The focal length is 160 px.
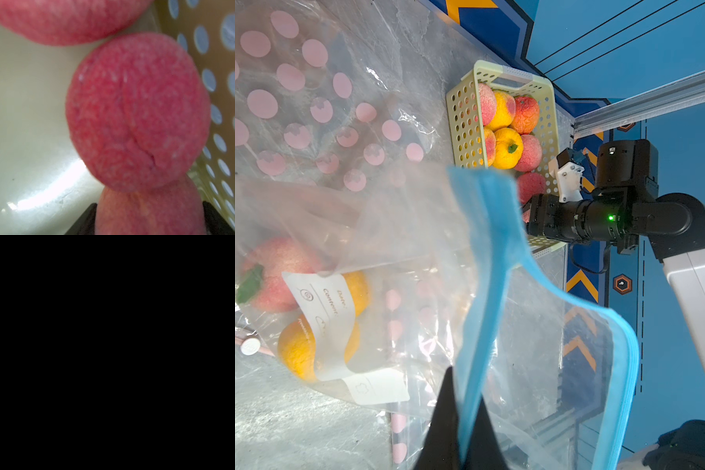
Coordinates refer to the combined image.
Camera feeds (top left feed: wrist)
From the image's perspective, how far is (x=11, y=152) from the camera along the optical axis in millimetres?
104

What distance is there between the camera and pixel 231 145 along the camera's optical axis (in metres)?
0.056

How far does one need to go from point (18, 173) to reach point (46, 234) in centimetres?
5.1

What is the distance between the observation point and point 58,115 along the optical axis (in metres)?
0.097

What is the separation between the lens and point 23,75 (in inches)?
3.58

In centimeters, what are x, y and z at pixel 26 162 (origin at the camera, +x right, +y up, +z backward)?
(-5.2, -2.6, -10.7)

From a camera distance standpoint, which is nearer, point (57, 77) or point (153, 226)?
point (153, 226)

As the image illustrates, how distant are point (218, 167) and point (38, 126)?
0.102m

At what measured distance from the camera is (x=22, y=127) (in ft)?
0.327

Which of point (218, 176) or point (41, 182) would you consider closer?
point (218, 176)

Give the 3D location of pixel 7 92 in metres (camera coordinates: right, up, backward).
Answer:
(-0.054, 0.011, -0.094)

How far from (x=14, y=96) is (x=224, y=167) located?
0.113 meters

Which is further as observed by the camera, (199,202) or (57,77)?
(57,77)

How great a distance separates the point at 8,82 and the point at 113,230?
83mm

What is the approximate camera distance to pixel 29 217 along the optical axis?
0.119 meters

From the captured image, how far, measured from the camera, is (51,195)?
0.114 metres

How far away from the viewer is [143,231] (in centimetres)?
6.1

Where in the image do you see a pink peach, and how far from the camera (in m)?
[149,229], 0.061 m
